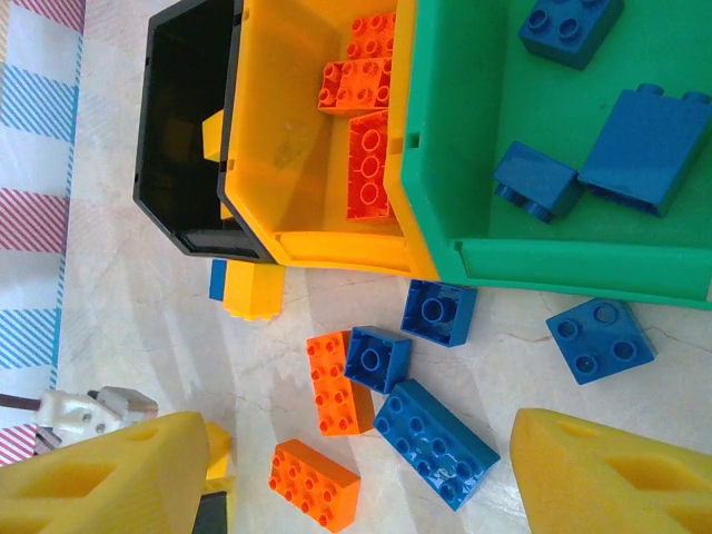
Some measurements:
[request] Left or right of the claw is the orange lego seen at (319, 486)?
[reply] To bring the tool in line with the orange lego seen at (319, 486), nudge it left.
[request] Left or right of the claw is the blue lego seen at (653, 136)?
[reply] To bring the tool in line with the blue lego seen at (653, 136), nudge it right.
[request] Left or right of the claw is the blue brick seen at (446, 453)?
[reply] To bring the tool in line with the blue brick seen at (446, 453), nudge it right.
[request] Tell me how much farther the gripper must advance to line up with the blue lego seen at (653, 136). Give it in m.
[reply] Looking down the gripper's axis, the fingertips are behind the blue lego seen at (653, 136) by 0.102 m.
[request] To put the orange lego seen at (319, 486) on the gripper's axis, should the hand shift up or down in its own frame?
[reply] In the gripper's own frame, the vertical direction toward the orange lego seen at (319, 486) is down.
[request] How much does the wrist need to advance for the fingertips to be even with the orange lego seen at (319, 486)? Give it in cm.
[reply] Along the gripper's pointing direction, the orange lego seen at (319, 486) lies ahead of the fingertips by 12.1 cm.
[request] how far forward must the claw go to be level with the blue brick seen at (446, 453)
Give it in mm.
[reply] The forward distance from the fingertips along the approach axis to the blue brick seen at (446, 453) is 90 mm.
